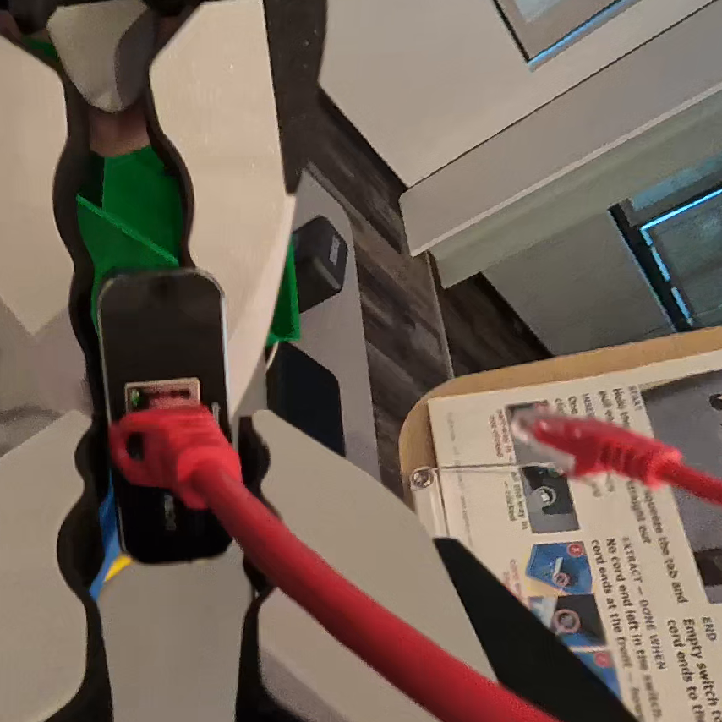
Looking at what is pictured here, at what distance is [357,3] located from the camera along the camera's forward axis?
10.068ft

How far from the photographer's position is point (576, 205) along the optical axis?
3741mm

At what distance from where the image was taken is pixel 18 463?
9.8 cm

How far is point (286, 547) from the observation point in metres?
0.076
